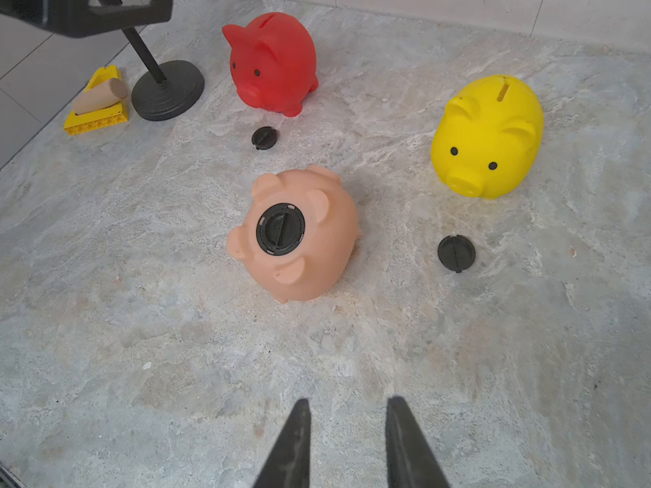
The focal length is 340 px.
Splitting the image with a vertical line between the red piggy bank at pixel (x=271, y=46) and the yellow piggy bank at pixel (x=488, y=137), is the yellow piggy bank at pixel (x=488, y=137) in the left or right part? Right.
To close the horizontal gap between the yellow piggy bank at pixel (x=488, y=137) and the gripper by moving only the gripper, should it be shifted right or left? Right.
In pixel coordinates with the origin at the top-left and y increasing downward, which has the smaller y value: the peach-pink piggy bank at pixel (x=291, y=243) or the yellow piggy bank at pixel (x=488, y=137)? The yellow piggy bank.
If the robot's leftward approach in the camera view was meant to end in line with the red piggy bank at pixel (x=271, y=46), which error did it make, overshot or stopped short? Stopped short.
